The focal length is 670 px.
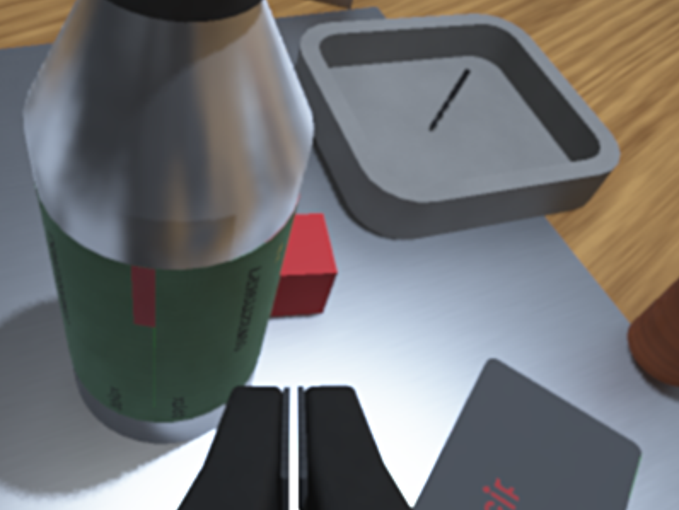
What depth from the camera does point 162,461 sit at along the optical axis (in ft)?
0.605

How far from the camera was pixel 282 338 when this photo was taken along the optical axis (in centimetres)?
21.6

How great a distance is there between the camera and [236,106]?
0.107 m

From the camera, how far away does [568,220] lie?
278 mm

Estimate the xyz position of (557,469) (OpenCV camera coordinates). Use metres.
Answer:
(0.065, 0.064, 0.208)

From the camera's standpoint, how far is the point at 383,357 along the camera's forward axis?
0.220 meters

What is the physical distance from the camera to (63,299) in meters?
0.147

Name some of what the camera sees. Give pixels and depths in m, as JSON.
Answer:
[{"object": "bottle", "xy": [168, 133], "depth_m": 0.104}, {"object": "cube", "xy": [306, 268], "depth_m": 0.205}, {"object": "card", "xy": [528, 507], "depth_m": 0.199}, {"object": "tray", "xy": [470, 135], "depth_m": 0.292}]

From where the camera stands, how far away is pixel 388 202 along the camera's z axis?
0.781ft

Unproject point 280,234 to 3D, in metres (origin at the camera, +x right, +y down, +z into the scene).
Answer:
(-0.012, -0.004, 0.135)

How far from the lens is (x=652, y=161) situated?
313 millimetres
